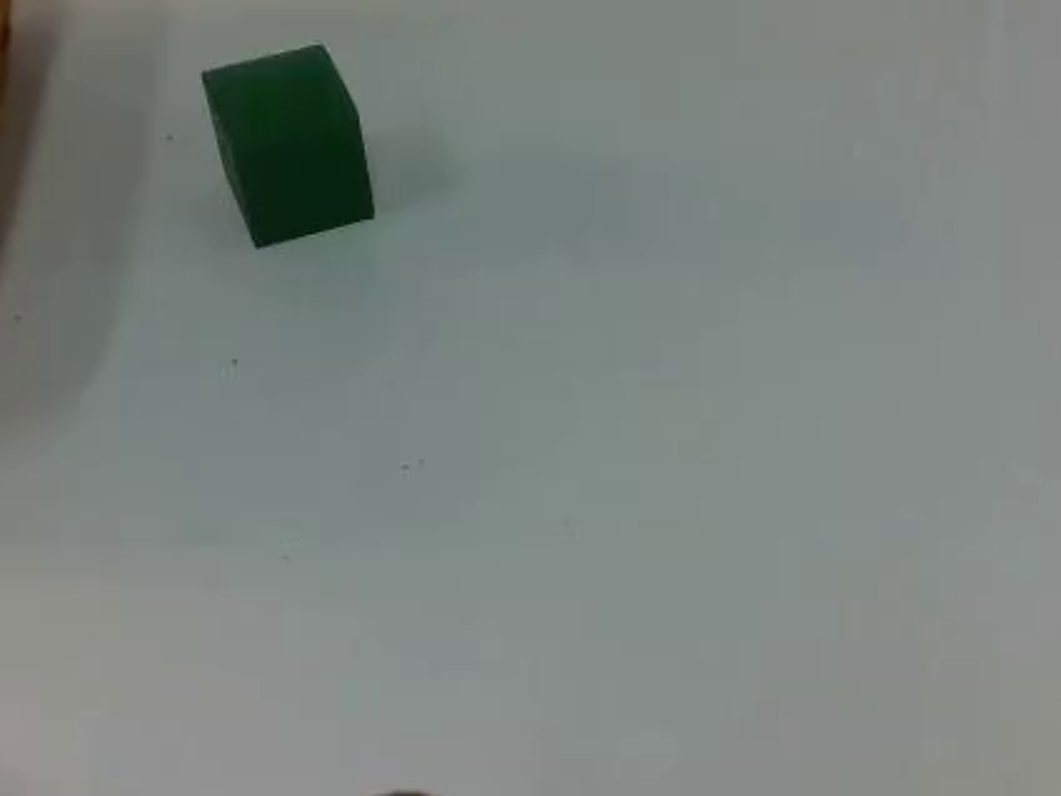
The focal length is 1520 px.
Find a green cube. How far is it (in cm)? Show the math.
Position in the image: (283, 113)
Endpoints: (270, 55), (312, 233)
Apparent size = √((312 − 270)² + (233 − 55)²) = 183 px
True size ≈ 6.8 cm
Distance = focal length × true size ÷ apparent size = 1520 × 6.8 ÷ 183 = 56.5 cm
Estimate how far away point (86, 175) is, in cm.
62.4
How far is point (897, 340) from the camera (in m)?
0.545
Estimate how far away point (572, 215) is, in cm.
59.6
